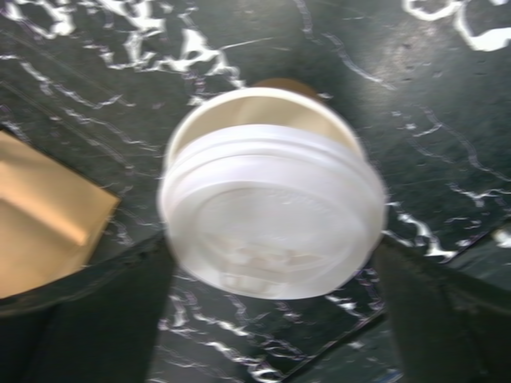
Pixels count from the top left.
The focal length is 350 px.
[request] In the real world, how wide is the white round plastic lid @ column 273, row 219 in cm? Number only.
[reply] 8.0
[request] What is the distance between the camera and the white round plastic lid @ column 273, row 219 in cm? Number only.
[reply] 11.6
